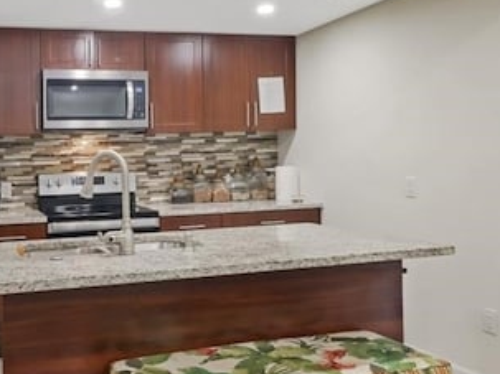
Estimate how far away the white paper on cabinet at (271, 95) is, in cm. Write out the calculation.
Edges: (271, 76), (271, 114)
True size ≈ 31.2 cm
Size in pixels = 114 - 76 = 38 px
Focal length ≈ 630 px
Distance = focal length × true size / size in pixels = 630 × 31.2 / 38 = 517.3 cm
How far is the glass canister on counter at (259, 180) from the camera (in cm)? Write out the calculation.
Edges: (257, 155), (258, 199)
True size ≈ 37.6 cm
Size in pixels = √((258 - 257)² + (199 - 155)²) = 44 px
Distance = focal length × true size / size in pixels = 630 × 37.6 / 44 = 538.4 cm
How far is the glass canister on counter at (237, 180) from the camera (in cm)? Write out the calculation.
Edges: (236, 164), (244, 200)
True size ≈ 31.2 cm
Size in pixels = √((244 - 236)² + (200 - 164)²) = 37 px
Distance = focal length × true size / size in pixels = 630 × 31.2 / 37 = 531.2 cm
